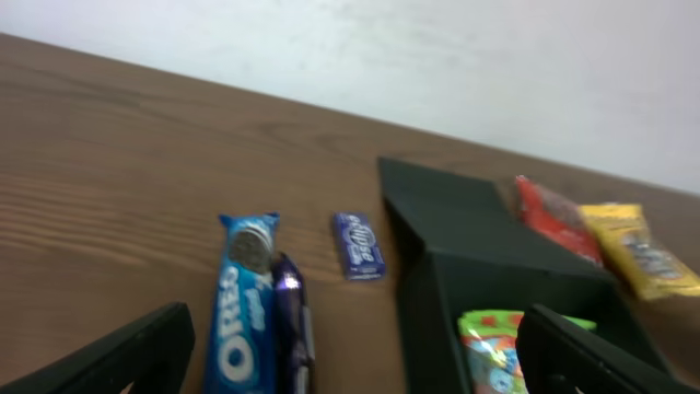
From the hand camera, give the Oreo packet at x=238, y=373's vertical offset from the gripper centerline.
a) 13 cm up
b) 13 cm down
b
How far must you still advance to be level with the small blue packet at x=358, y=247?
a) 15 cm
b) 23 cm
b
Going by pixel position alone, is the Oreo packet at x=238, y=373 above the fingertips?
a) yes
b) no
b
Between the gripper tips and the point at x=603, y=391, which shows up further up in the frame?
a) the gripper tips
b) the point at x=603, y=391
a
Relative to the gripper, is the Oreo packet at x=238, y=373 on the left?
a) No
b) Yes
b
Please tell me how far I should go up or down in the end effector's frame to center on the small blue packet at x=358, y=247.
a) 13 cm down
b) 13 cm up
a
